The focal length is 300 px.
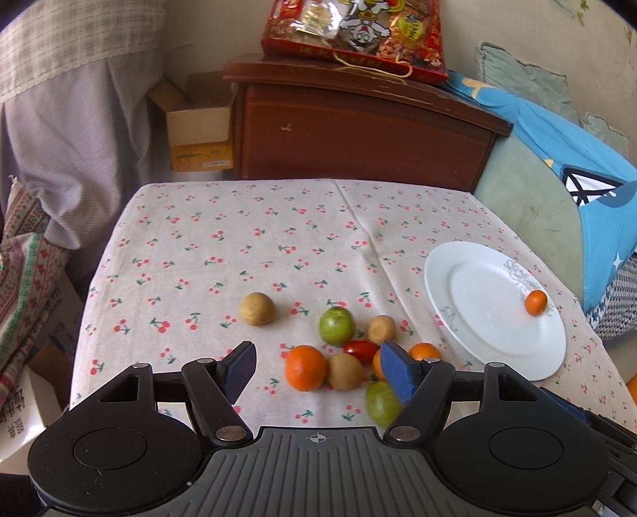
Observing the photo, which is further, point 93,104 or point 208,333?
point 93,104

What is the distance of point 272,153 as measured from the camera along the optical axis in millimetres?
415

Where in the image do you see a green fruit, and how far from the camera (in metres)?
[337, 324], 0.220 metres

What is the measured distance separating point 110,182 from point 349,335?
1.490 ft

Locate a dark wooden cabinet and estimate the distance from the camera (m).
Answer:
[358, 135], 0.412 m

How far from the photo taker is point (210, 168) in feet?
1.772

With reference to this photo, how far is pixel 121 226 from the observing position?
29.0cm

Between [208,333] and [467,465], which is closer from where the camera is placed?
[467,465]

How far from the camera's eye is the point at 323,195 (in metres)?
0.395

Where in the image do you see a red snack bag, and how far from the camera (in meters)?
(354,35), 0.438 meters

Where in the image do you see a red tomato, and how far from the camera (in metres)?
[360, 350], 0.217 metres

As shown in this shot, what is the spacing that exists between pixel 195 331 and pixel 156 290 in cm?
6.1

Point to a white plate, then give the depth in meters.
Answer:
(497, 318), 0.279 meters

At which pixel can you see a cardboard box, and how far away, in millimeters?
[198,131], 469 millimeters

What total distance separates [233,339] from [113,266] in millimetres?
153

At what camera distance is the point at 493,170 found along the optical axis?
0.474 m

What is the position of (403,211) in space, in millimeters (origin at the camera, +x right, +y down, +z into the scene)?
(117, -89, 400)

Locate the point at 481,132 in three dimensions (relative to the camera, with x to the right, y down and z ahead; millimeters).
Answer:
(289, -254, 428)

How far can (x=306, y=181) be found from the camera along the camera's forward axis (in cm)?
41.7

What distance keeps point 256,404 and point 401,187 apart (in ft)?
1.301

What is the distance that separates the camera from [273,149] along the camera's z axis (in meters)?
0.410

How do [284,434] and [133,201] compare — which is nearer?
[284,434]

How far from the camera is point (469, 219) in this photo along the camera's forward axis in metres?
0.432
